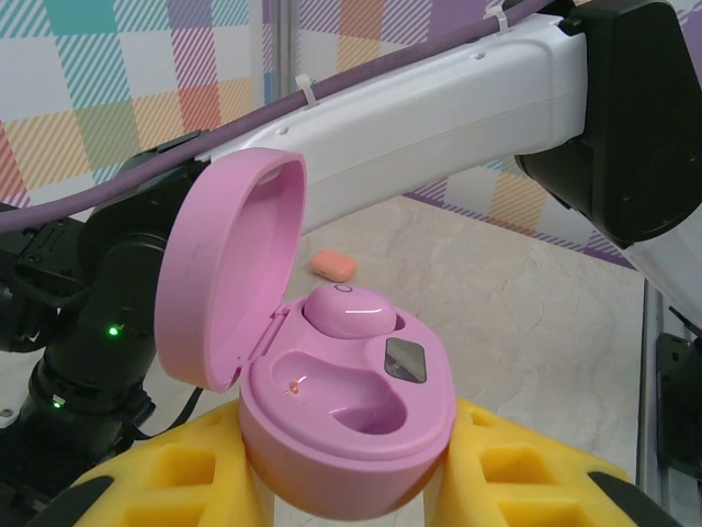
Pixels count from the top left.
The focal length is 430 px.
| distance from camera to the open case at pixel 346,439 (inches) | 2.4 |
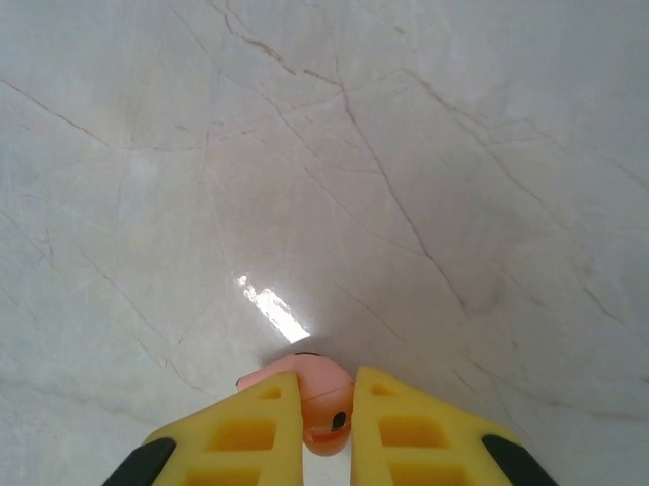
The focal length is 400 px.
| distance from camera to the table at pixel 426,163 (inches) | 3.5 |
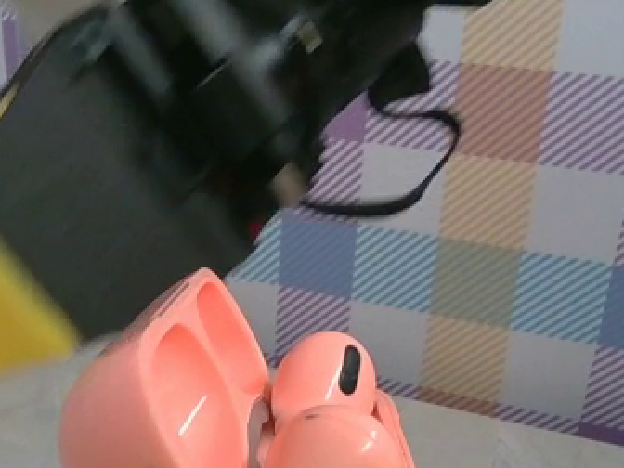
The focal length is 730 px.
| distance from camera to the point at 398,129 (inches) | 29.5 |
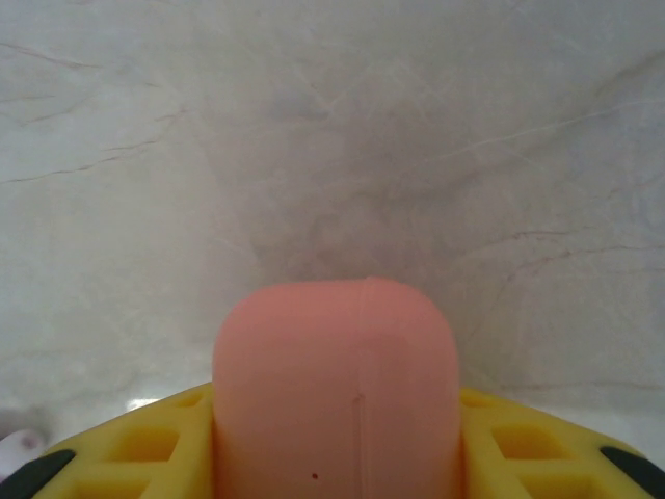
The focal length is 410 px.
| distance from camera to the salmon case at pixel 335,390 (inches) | 2.5 |
